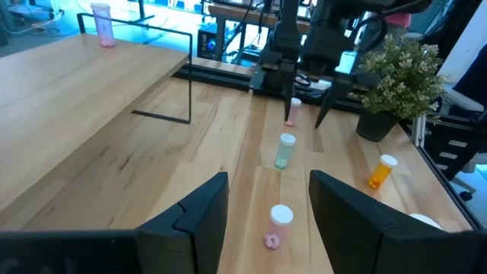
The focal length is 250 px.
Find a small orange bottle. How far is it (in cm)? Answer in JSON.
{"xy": [388, 162], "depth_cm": 41.1}
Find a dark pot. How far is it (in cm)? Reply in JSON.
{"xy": [376, 124], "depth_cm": 54.5}
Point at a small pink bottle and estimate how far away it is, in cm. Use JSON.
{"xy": [281, 212], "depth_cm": 29.1}
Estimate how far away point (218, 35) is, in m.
2.012
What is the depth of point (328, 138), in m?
0.558
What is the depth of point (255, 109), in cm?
61.2
